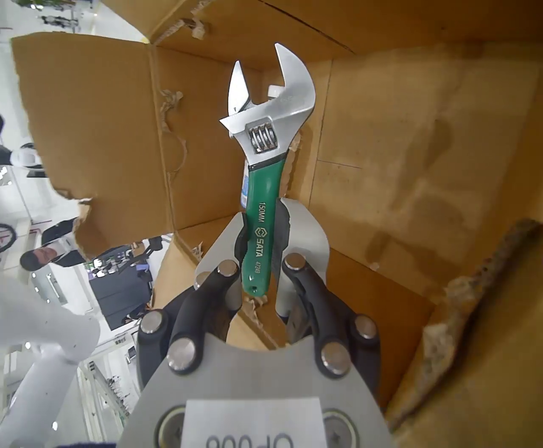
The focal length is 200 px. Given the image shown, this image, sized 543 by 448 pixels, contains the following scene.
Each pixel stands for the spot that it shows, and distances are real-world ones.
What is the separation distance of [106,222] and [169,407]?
0.813ft

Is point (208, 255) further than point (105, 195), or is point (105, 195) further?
point (105, 195)

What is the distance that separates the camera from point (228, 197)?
1.077 feet

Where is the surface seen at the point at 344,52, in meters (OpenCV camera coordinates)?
(0.079, -0.158, 0.189)

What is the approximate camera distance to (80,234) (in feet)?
0.700

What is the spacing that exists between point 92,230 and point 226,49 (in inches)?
9.71

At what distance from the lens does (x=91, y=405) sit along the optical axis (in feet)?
13.445

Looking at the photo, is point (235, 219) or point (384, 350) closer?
point (235, 219)

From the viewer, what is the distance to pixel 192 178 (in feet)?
0.921

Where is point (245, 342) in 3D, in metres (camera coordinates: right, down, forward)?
(-0.015, 0.100, 0.157)

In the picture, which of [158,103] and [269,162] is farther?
[158,103]

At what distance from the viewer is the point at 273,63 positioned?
0.246m

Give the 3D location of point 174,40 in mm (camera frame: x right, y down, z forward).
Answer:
(-85, -166, 185)

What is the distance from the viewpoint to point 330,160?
0.240 metres

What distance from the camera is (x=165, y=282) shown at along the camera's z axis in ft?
0.929

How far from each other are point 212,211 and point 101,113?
0.577ft

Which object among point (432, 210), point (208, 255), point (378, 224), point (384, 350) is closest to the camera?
point (208, 255)

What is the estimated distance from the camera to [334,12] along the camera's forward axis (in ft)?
0.411

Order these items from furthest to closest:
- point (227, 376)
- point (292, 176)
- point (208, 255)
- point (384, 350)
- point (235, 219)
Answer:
point (292, 176)
point (384, 350)
point (235, 219)
point (208, 255)
point (227, 376)

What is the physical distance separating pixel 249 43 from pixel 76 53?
15.8 cm

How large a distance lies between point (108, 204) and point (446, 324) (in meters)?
0.297

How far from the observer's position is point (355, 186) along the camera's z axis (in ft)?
0.738

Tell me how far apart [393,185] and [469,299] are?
148mm
